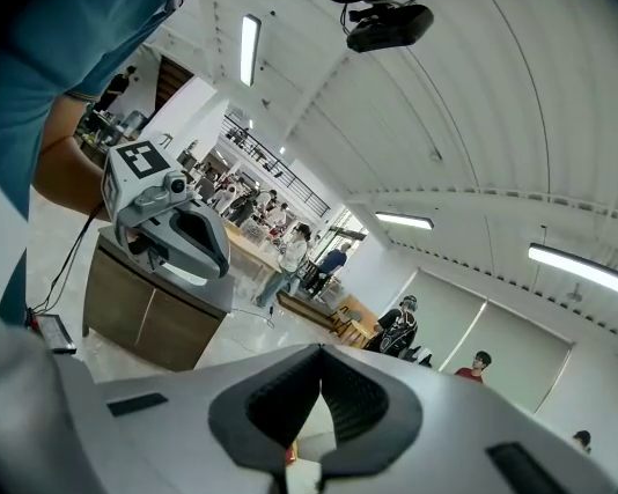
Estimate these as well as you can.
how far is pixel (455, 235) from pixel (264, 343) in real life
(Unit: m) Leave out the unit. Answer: 3.258
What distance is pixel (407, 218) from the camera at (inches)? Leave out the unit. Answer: 92.3
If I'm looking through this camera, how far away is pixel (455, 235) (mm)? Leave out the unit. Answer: 2270
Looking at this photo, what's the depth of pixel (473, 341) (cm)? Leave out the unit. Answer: 200.6
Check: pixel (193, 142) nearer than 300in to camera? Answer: Yes.
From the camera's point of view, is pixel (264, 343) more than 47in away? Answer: Yes.
